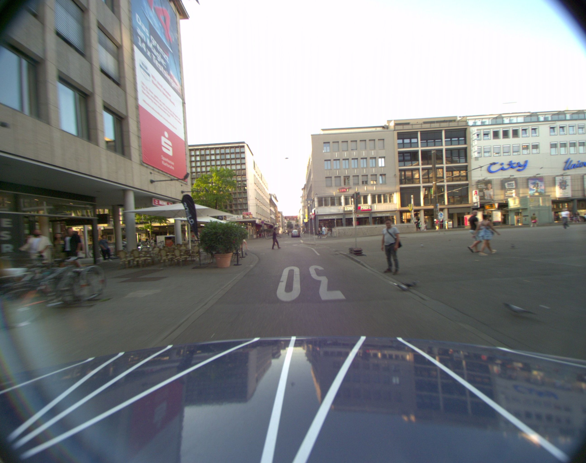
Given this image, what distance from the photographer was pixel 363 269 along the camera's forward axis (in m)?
7.67

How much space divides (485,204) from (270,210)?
173 ft

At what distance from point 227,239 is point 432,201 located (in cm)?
4140

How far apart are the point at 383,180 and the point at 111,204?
38372mm

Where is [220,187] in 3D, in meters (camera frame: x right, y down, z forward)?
(-12.58, -7.79, 34.97)

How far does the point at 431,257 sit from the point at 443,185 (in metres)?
37.1

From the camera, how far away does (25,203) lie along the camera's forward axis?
32.4 ft

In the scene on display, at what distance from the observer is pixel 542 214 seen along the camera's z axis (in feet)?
102

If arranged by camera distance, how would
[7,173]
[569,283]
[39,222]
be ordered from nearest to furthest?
[569,283] → [7,173] → [39,222]

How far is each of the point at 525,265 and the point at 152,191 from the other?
54.6 feet

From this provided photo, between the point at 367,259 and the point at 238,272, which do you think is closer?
the point at 238,272

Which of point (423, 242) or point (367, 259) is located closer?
point (367, 259)

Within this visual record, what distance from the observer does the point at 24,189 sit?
8696mm

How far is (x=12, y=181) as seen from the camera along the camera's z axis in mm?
7597

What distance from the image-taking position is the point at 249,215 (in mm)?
36671

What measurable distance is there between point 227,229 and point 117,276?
4.60 m

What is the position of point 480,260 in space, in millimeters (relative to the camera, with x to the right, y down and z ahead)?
(6934, 976, 7633)

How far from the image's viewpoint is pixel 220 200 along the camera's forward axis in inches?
1254

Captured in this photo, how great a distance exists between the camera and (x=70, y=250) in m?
8.09

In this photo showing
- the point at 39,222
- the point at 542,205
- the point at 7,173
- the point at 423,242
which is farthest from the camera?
the point at 542,205

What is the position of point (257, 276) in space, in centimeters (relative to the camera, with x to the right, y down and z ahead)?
(-135, 154, 752)

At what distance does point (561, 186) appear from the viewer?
3723 cm

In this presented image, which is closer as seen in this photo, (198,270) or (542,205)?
(198,270)
